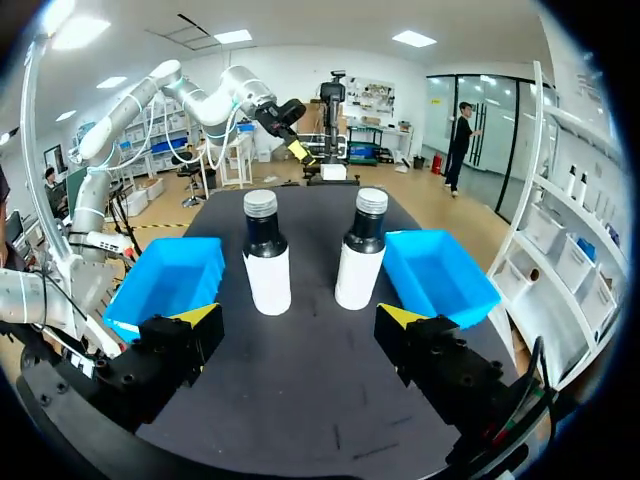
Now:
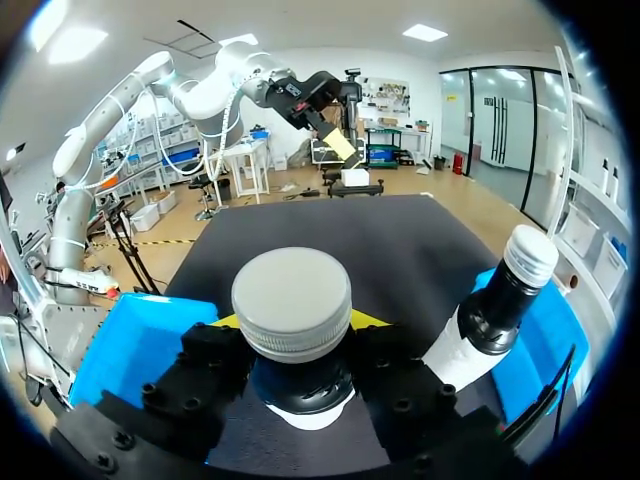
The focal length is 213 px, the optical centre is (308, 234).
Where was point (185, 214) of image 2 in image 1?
[171, 201]
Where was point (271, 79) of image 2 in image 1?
[259, 104]
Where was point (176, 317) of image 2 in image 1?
[191, 252]
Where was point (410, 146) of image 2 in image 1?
[391, 145]
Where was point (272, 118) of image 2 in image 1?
hidden
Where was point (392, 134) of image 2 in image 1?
[374, 133]
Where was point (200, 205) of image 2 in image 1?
[186, 193]
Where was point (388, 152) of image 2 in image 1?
[369, 149]
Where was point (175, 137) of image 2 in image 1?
[164, 126]
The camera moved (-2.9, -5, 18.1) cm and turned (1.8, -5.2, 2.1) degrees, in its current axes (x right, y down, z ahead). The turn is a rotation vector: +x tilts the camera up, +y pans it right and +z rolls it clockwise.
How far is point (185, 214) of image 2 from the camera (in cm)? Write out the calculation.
Same point in image 1: (171, 201)
Lens distortion: too large to triangulate
Estimated depth ≈ 244.1 cm
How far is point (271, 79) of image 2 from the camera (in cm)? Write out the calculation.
Same point in image 1: (259, 104)
Lens distortion: too large to triangulate
Estimated depth ≈ 27.4 cm
